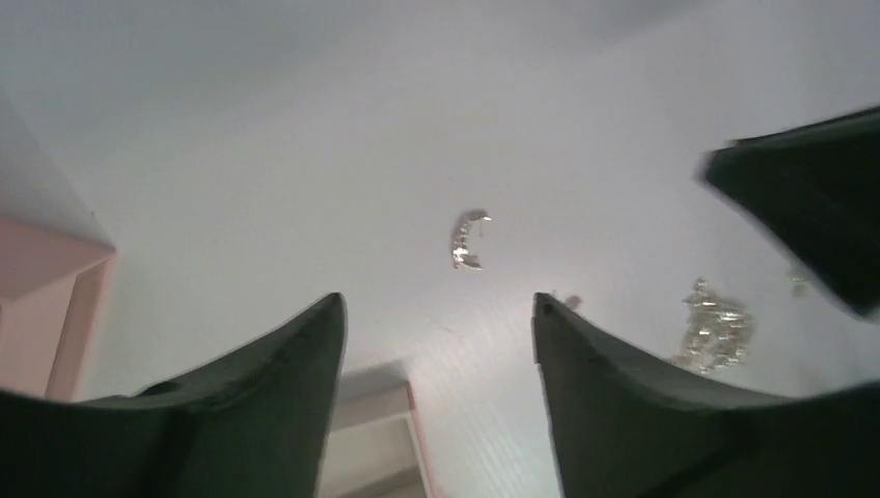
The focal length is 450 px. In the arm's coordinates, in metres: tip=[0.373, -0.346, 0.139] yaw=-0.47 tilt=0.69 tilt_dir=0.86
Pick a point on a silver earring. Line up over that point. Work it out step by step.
Silver earring: at (466, 259)
Spot straight below the gripper: (398, 238)
Error right in the picture: about 0.043 m
Error up in the picture: about -0.015 m
Picture right, in the arm's axes = (cos(yaw), sin(yaw)) = (cos(-0.47), sin(-0.47)) = (0.892, -0.453)
Picture up, in the arm's axes = (-sin(yaw), cos(yaw)) = (0.453, 0.892)
Move = error right * picture right + error up * picture up = 0.043 * (0.892, -0.453) + (-0.015) * (0.453, 0.892) = (0.032, -0.033) m
Goal = tip + move = (0.373, -0.346) + (0.032, -0.033) = (0.405, -0.379) m
Length of the move = sqrt(0.032^2 + (-0.033)^2) = 0.046 m
Already lined up (within 0.02 m)? 0.046 >= 0.02, so no
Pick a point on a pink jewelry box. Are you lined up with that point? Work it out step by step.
Pink jewelry box: at (53, 265)
Spot straight below the gripper: (398, 238)
Error right in the picture: about -0.162 m
Error up in the picture: about 0.001 m
Picture right, in the arm's axes = (cos(yaw), sin(yaw)) = (cos(-0.47), sin(-0.47)) = (0.892, -0.453)
Picture up, in the arm's axes = (-sin(yaw), cos(yaw)) = (0.453, 0.892)
Move = error right * picture right + error up * picture up = -0.162 * (0.892, -0.453) + 0.001 * (0.453, 0.892) = (-0.144, 0.074) m
Goal = tip + move = (0.373, -0.346) + (-0.144, 0.074) = (0.229, -0.272) m
Length of the move = sqrt((-0.144)^2 + 0.074^2) = 0.162 m
Lined up (within 0.02 m)? 0.162 >= 0.02, so no
